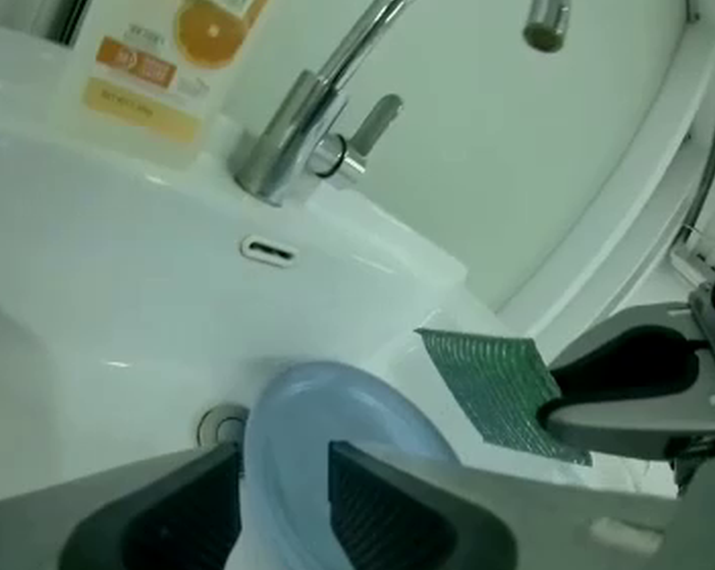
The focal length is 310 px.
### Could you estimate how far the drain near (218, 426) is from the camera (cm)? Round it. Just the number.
21

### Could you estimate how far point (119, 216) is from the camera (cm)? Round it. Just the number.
14

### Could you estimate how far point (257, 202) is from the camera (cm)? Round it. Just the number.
23

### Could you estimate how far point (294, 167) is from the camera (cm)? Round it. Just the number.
24

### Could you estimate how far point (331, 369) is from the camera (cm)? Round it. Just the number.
30

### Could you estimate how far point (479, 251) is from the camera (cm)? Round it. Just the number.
84

